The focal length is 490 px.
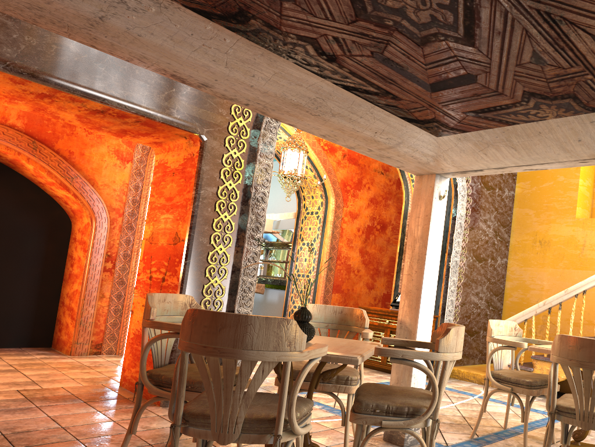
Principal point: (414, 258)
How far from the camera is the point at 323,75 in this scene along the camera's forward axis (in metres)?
2.90

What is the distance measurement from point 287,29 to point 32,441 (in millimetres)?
3466

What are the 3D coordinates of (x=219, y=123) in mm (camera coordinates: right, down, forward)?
(-2078, -1411, 5147)

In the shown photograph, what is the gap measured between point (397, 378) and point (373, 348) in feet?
3.64

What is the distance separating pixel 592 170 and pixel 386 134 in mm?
7070

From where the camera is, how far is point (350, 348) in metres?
3.29

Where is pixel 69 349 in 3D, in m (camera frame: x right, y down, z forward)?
(-4.87, 1.27, 6.97)

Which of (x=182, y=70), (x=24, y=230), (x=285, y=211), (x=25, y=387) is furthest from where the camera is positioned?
(x=285, y=211)

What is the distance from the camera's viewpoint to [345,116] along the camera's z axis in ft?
11.0

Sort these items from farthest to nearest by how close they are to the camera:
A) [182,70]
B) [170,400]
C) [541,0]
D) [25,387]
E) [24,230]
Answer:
[24,230], [25,387], [182,70], [170,400], [541,0]

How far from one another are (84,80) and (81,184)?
333 centimetres

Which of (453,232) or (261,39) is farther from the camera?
(453,232)

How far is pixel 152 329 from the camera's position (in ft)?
11.4

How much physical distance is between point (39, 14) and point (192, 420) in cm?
206

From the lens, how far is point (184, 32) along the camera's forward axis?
8.06 ft

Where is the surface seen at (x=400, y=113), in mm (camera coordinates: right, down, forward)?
(-127, -992, 3371)

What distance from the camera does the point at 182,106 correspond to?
485 centimetres

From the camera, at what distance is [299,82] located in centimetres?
295

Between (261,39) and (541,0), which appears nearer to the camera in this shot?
(541,0)

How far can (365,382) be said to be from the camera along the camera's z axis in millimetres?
7275

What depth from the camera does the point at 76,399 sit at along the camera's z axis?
4818mm

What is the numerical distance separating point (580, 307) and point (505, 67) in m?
7.01
